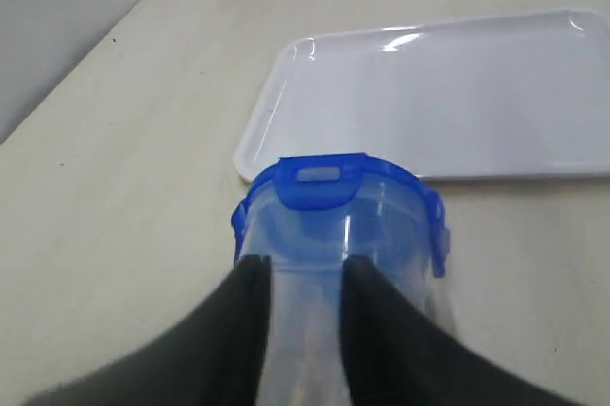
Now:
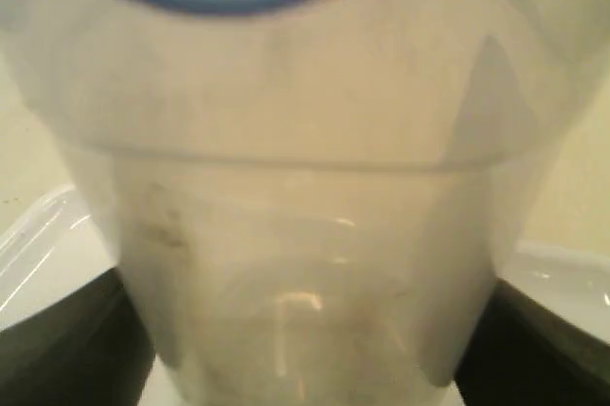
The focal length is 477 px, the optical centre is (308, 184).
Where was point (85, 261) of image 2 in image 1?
[314, 70]
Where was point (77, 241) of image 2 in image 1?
[304, 65]
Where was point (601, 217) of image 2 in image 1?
out of view
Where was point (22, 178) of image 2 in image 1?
[255, 55]
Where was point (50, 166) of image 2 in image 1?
[266, 48]
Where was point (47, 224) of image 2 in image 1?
[286, 62]
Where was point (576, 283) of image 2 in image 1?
[562, 21]
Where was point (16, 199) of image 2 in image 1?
[259, 62]
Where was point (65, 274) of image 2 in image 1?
[307, 75]
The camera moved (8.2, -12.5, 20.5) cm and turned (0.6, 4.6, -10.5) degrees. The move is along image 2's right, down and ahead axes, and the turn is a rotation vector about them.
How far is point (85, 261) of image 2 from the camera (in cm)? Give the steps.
In image 1: (314, 70)
Lens distortion: small
Corrected for the turn = (314, 70) rotated by (-0.6, -4.6, 10.5) degrees = (296, 75)
Parallax in x = 296 − 85 = 211 px
Pixels from centre = 296 − 308 = -12 px
Depth = (focal length × move right − pixels from centre × move ahead) ÷ parallax = (477 × 8.2 − (-12) × 20.5) ÷ 211 = (3911.4 − (-246)) ÷ 211 = 4157.4 ÷ 211 = 19.7 cm
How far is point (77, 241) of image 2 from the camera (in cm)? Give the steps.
In image 1: (304, 65)
Lens distortion: small
Corrected for the turn = (304, 65) rotated by (-0.6, -4.6, 10.5) degrees = (287, 68)
Parallax in x = 287 − 77 = 210 px
Pixels from centre = 287 − 308 = -21 px
Depth = (focal length × move right − pixels from centre × move ahead) ÷ parallax = (477 × 8.2 − (-21) × 20.5) ÷ 210 = (3911.4 − (-430.5)) ÷ 210 = 4341.9 ÷ 210 = 20.7 cm
